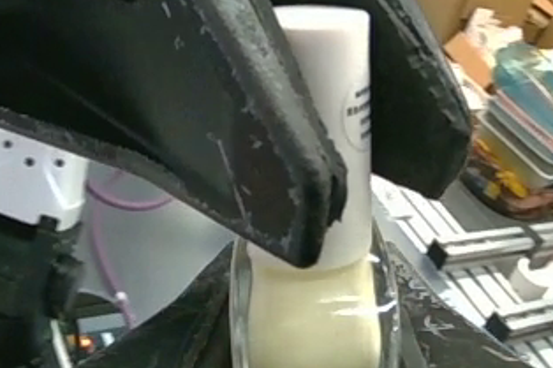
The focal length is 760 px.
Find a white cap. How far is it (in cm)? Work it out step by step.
Location: (326, 30)
Edges: (322, 8), (359, 259)
Size in pixels = √((359 − 322)² + (259 − 8)²) = 254 px
Physical size ≈ 3.1 cm
Distance from the camera = focal length × physical size ÷ size in pixels = 760 × 3.1 ÷ 254 = 9.3 cm
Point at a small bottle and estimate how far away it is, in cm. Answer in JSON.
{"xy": [310, 312], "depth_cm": 8.9}
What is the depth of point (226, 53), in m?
0.084
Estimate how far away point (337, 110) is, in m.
0.089
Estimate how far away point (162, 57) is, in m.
0.092
